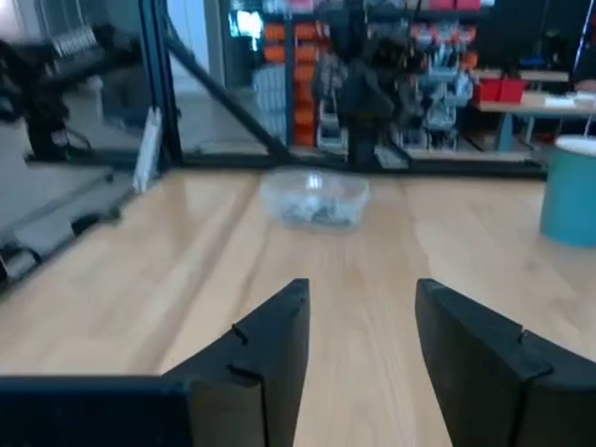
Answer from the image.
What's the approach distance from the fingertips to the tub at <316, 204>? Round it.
0.40 m.
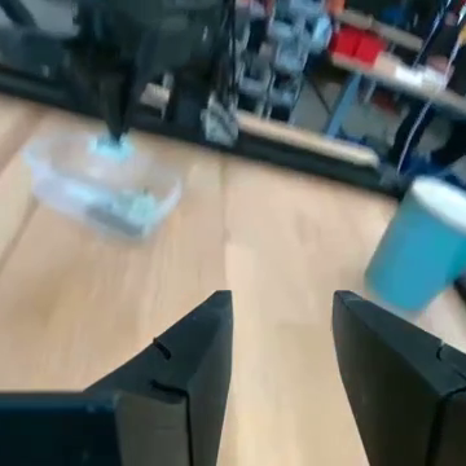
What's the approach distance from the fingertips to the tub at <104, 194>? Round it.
0.28 m.
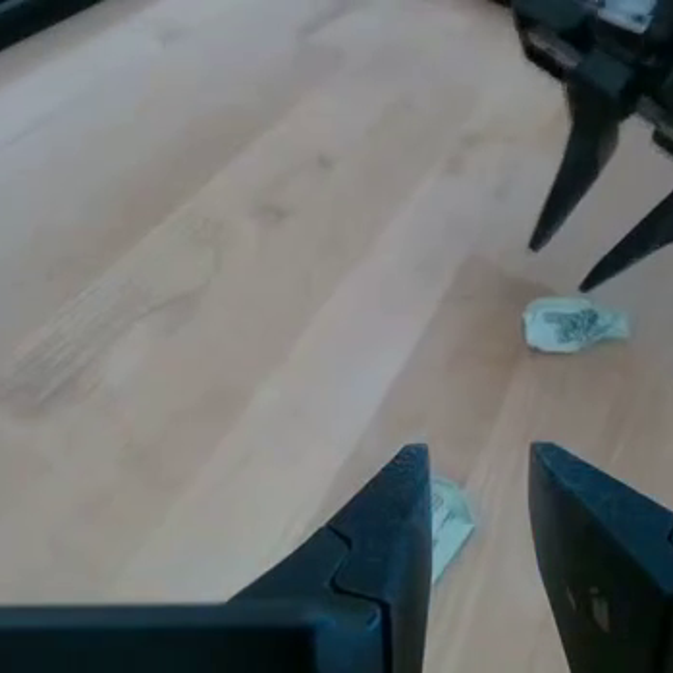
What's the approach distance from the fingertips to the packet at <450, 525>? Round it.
0.10 m.
